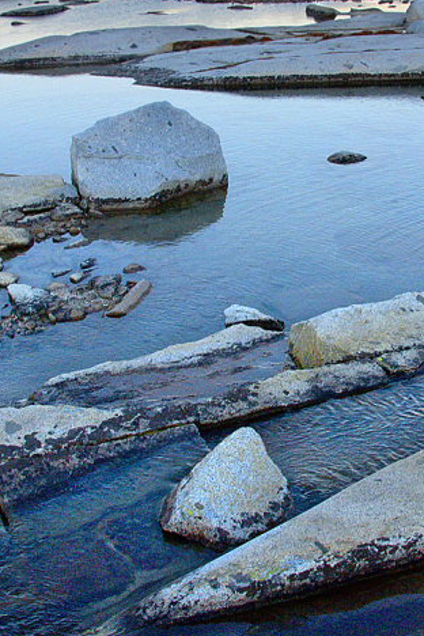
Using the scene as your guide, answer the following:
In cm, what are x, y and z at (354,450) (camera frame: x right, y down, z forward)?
(91, 85, 557)

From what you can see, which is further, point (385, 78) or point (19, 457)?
point (385, 78)

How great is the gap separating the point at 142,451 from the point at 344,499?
5.02ft

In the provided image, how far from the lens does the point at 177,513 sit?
16.2 feet

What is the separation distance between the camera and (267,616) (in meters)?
4.24

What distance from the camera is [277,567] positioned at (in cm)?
431

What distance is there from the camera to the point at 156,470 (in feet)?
18.3

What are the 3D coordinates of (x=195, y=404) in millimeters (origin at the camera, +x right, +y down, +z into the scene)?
(-113, 591, 6044)

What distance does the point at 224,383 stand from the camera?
636 cm

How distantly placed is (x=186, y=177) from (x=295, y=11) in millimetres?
21844

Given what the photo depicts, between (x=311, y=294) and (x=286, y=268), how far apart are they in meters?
0.81

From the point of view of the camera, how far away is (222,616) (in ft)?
13.9

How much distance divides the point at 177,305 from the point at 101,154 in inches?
148

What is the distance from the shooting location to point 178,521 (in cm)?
490

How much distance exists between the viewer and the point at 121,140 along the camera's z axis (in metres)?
11.4

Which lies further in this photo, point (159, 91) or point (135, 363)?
point (159, 91)

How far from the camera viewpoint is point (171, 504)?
5061mm

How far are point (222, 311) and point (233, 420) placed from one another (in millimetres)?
2259

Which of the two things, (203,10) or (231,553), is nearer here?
(231,553)

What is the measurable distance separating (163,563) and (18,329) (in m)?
3.65

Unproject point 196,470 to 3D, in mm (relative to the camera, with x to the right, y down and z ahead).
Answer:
(-87, 891, 5149)

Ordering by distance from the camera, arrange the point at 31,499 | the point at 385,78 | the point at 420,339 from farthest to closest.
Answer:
1. the point at 385,78
2. the point at 420,339
3. the point at 31,499

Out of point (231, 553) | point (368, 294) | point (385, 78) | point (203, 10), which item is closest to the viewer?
point (231, 553)
